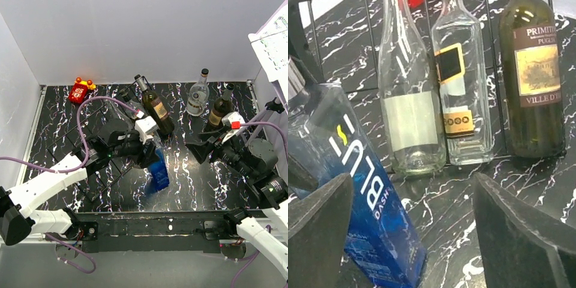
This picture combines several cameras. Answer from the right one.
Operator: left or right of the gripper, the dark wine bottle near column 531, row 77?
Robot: right
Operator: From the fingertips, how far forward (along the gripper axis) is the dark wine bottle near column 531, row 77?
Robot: approximately 9.8 in
